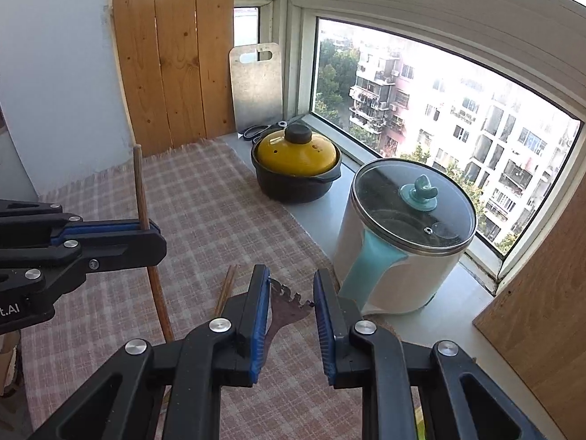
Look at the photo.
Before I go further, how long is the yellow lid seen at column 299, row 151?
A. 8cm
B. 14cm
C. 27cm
B. 14cm
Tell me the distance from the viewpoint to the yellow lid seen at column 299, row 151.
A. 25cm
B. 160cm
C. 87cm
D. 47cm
D. 47cm
